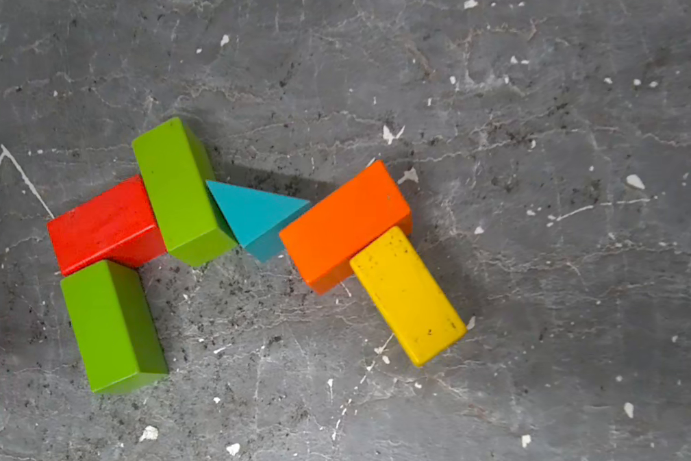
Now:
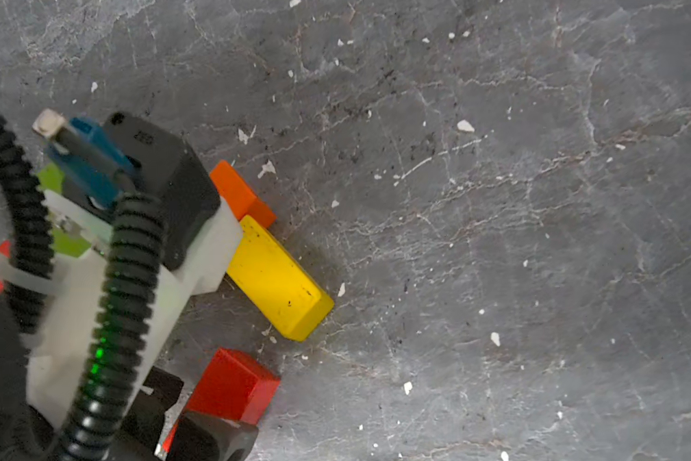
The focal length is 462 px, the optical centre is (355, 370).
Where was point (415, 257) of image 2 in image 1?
[557, 307]
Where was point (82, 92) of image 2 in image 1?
[210, 43]
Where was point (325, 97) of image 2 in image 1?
[487, 115]
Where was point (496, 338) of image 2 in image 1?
[629, 408]
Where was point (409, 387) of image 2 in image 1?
[528, 440]
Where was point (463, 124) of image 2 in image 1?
[633, 178]
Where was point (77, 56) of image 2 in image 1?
[210, 1]
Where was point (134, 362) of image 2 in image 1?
moved
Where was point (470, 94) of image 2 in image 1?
[647, 149]
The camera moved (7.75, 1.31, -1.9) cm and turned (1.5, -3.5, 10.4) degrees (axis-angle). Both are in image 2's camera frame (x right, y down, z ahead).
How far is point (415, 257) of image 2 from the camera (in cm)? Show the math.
In image 1: (557, 307)
Lens distortion: small, but non-square pixels can throw off triangulation
Estimated depth ≈ 24.6 cm
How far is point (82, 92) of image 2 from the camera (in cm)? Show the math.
In image 1: (210, 43)
Lens distortion: small, but non-square pixels can throw off triangulation
Estimated depth ≈ 29.5 cm
